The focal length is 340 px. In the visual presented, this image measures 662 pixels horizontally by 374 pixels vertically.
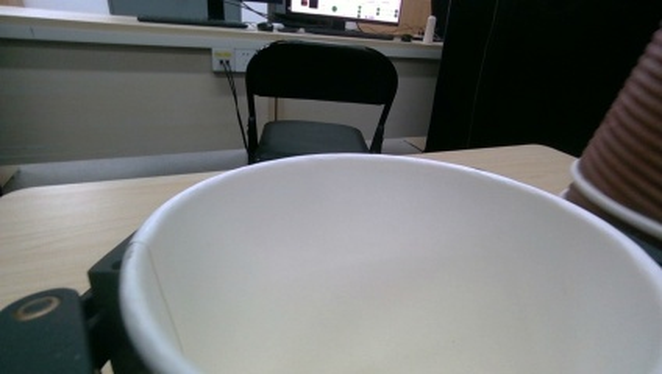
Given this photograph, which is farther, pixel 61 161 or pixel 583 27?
pixel 61 161

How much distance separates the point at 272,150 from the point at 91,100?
0.794m

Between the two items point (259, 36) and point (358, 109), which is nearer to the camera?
point (259, 36)

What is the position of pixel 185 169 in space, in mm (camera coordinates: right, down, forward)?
(-618, -77, 1427)

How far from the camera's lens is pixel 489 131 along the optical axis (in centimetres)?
148.6

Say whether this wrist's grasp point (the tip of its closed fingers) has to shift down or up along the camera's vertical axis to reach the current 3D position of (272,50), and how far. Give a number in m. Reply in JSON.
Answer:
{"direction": "up", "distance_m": 0.373}

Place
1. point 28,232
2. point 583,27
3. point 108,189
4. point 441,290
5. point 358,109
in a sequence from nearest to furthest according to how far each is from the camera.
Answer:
point 441,290, point 28,232, point 108,189, point 583,27, point 358,109

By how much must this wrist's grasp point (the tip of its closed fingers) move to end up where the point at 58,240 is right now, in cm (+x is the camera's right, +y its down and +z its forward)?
(-24.2, 3.8, 17.3)

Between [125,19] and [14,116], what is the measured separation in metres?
0.550

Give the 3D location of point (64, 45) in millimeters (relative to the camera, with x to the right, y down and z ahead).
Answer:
(-957, -508, 1206)

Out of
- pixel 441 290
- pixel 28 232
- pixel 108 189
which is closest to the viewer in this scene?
pixel 441 290

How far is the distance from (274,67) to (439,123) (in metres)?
0.867

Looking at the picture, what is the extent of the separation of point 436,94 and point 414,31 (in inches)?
28.27

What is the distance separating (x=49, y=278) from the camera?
9.79 inches

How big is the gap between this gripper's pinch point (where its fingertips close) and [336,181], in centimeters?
2.0

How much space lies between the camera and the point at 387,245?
0.103 m

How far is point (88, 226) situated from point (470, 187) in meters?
0.338

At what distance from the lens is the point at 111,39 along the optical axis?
1.225 m

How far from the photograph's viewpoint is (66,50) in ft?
3.982

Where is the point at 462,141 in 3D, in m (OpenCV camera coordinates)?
(0.617, -0.217, 1.587)

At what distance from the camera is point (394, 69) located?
3.129 feet

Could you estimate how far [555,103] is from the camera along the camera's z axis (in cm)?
122.7

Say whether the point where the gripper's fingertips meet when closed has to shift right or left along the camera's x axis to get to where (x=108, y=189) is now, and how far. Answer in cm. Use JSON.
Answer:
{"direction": "left", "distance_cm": 25.4}

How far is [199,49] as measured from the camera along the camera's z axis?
1326 mm

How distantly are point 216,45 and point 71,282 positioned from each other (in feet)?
4.114

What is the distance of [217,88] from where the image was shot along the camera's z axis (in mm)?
1415

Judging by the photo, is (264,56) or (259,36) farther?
(259,36)
